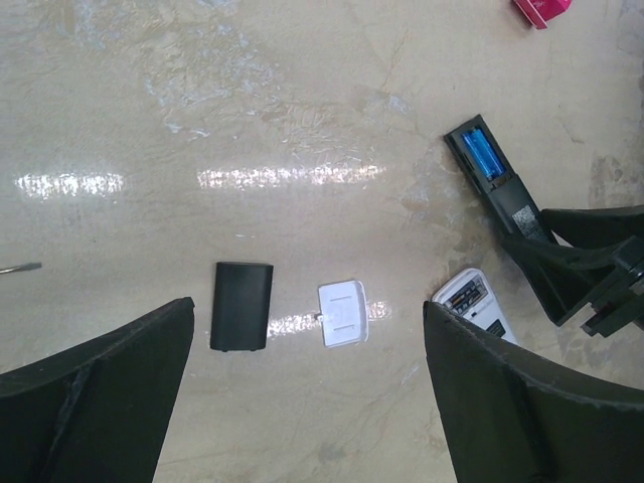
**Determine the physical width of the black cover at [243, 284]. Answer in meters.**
0.038 meters

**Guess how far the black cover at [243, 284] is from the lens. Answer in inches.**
10.7 inches

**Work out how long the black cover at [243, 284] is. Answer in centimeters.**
6.1 centimeters

